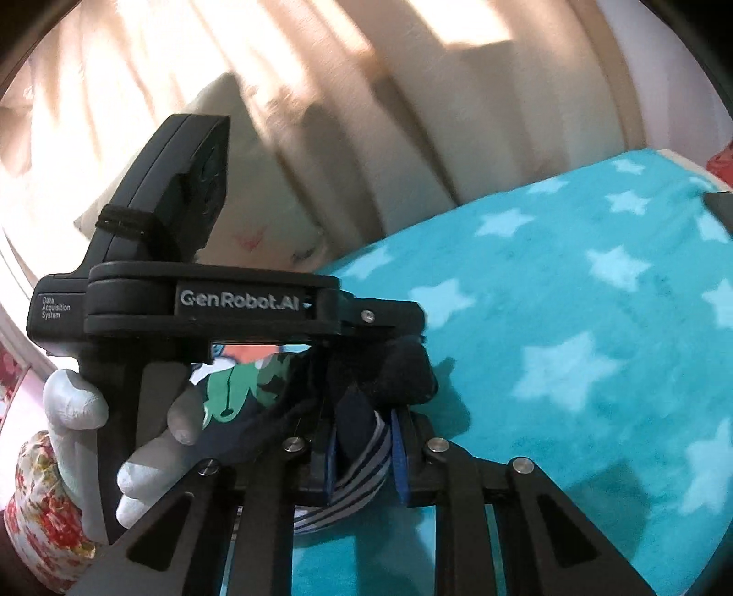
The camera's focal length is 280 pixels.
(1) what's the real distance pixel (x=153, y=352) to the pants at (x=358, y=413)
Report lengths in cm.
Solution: 7.8 cm
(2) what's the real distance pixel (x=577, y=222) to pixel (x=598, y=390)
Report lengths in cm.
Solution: 16.5 cm
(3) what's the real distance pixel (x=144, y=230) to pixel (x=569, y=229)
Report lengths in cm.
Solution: 28.1 cm
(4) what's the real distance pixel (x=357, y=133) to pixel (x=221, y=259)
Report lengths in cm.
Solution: 21.4 cm
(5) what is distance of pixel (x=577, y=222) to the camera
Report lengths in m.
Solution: 0.187 m
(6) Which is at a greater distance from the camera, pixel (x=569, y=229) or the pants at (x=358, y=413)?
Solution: pixel (x=569, y=229)
